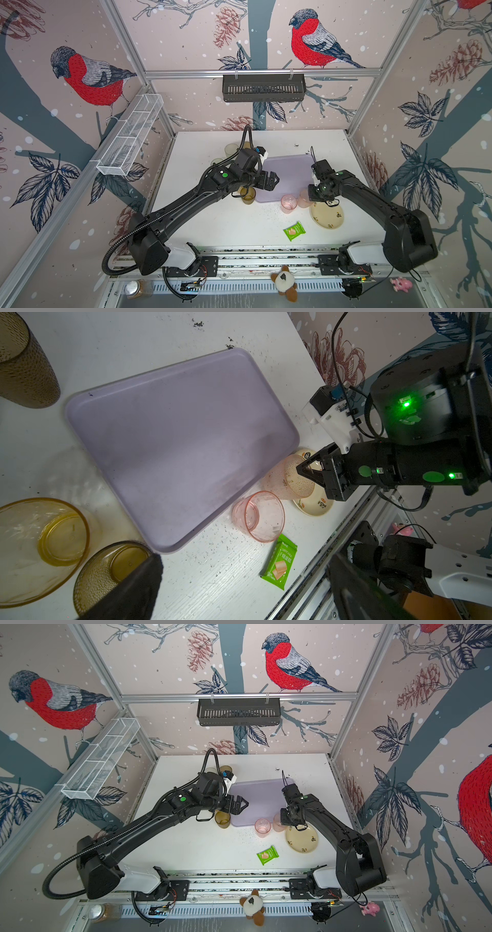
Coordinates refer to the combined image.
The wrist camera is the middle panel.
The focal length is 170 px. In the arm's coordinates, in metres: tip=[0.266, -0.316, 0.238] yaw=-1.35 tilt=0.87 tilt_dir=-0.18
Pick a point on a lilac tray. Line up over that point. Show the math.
Lilac tray: pixel (181, 445)
Where the gripper would land: (186, 536)
Gap right in the picture ≈ -0.024 m
Gap up in the picture ≈ 0.145 m
Picture right, in the arm's axes = (cos(yaw), sin(yaw)) = (cos(-1.35), sin(-1.35)) = (0.219, -0.976)
Picture up, in the arm's axes = (-sin(yaw), cos(yaw)) = (0.976, 0.219)
Move = gap right × picture right + gap up × picture up = -0.024 × (0.219, -0.976) + 0.145 × (0.976, 0.219) = (0.136, 0.055) m
New position = tip + move = (0.266, -0.316) + (0.136, 0.055) = (0.402, -0.261) m
Length of the move = √(0.136² + 0.055²) = 0.147 m
Lined up before moving (within 0.02 m)? 0.147 ≥ 0.02, so no
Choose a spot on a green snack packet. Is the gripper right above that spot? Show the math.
Green snack packet: pixel (279, 565)
Where the gripper would land: (186, 536)
Gap right in the picture ≈ 0.175 m
Gap up in the picture ≈ -0.053 m
Picture right, in the arm's axes = (cos(yaw), sin(yaw)) = (cos(-1.35), sin(-1.35)) = (0.219, -0.976)
Picture up, in the arm's axes = (-sin(yaw), cos(yaw)) = (0.976, 0.219)
Move = gap right × picture right + gap up × picture up = 0.175 × (0.219, -0.976) + (-0.053) × (0.976, 0.219) = (-0.013, -0.182) m
New position = tip + move = (0.266, -0.316) + (-0.013, -0.182) = (0.253, -0.498) m
Length of the move = √((-0.013)² + (-0.182)²) = 0.182 m
Lined up (within 0.02 m)? 0.182 ≥ 0.02, so no
